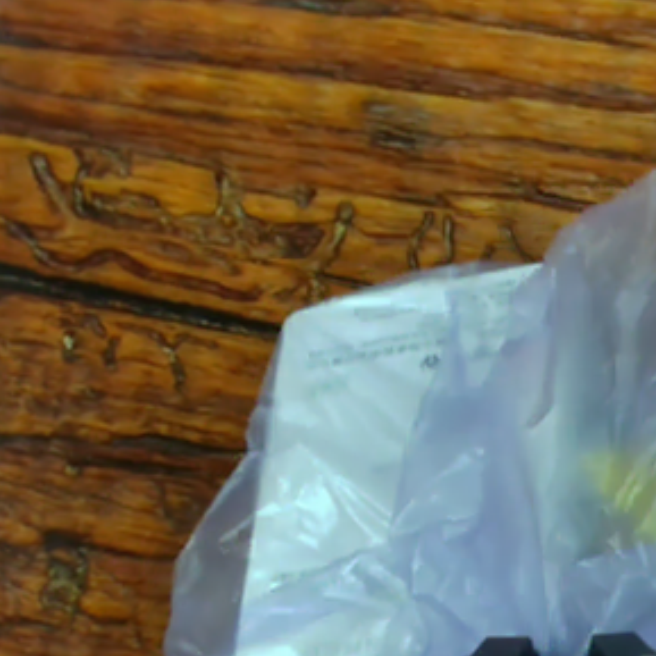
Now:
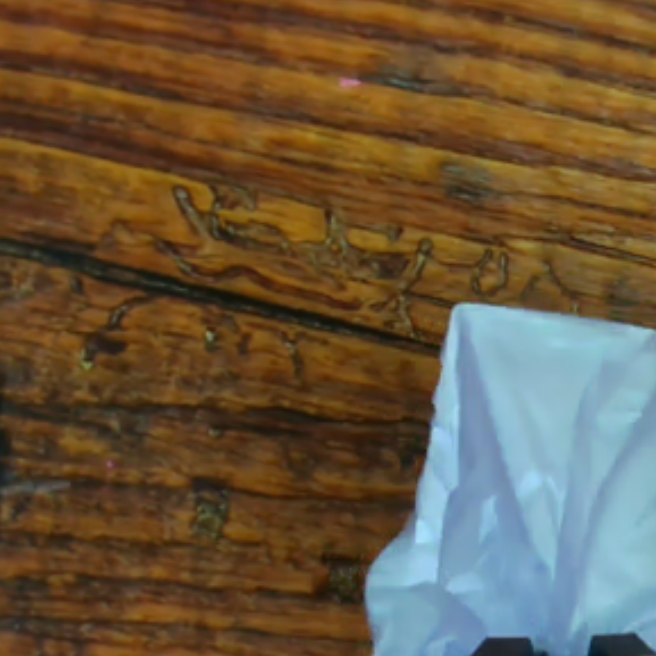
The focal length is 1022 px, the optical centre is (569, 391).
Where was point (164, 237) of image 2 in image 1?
[17, 217]
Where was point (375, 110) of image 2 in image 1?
[280, 40]
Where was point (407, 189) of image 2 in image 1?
[320, 139]
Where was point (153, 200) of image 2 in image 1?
[5, 172]
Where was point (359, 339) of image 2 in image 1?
[259, 339]
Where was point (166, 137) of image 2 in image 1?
[24, 93]
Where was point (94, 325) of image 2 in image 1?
out of view
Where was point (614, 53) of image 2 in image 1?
out of view
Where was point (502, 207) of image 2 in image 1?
[446, 156]
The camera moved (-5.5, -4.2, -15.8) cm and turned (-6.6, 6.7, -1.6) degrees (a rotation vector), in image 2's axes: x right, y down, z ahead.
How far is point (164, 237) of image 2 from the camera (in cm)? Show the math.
In image 1: (17, 217)
Lens distortion: small
Corrected for the turn = (17, 217) rotated by (6.6, -6.7, 1.6) degrees = (-161, 55)
Parallax in x = -161 - 164 = -325 px
Pixels from centre = -161 - 569 = -730 px
Depth = (focal length * move right - pixels from centre * move ahead) / parallax = (1022 * (-5.5) - (-730) * (-15.8)) / (-325) = (-5621 - 11534) / (-325) = -17155 / (-325) = 52.8 cm
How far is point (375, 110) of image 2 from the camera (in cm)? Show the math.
In image 1: (280, 40)
Lens distortion: small
Corrected for the turn = (280, 40) rotated by (6.6, -6.7, 1.6) degrees = (140, -127)
Parallax in y = -127 - 110 = -237 px
Pixels from centre = -127 - 391 = -518 px
Depth = (focal length * move down - pixels from centre * move ahead) / parallax = (1022 * (-4.2) - (-518) * (-15.8)) / (-237) = (-4292.4 - 8184.4) / (-237) = -12476.8 / (-237) = 52.6 cm
